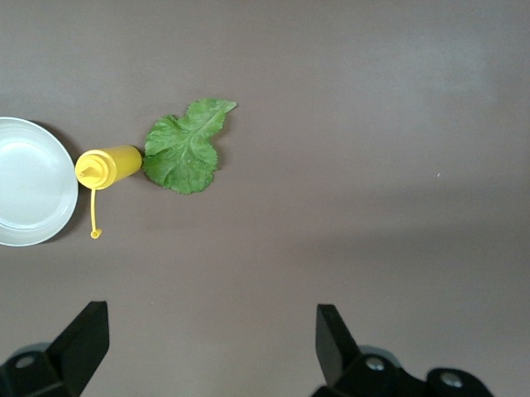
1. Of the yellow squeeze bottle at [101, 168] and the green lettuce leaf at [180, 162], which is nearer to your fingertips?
The yellow squeeze bottle.
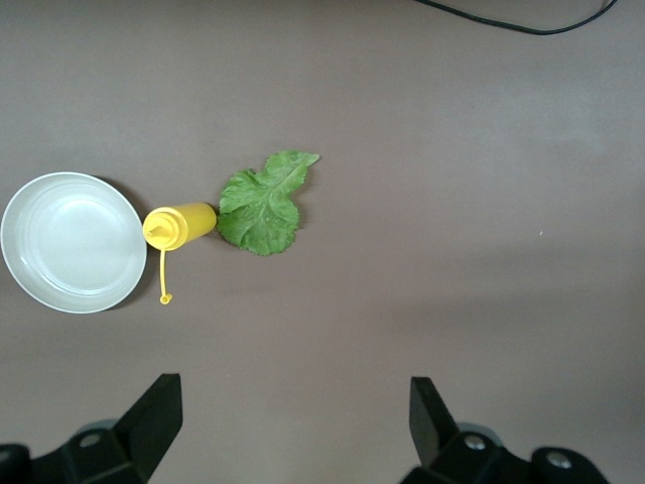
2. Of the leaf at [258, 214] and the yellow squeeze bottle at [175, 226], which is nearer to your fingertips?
The yellow squeeze bottle.
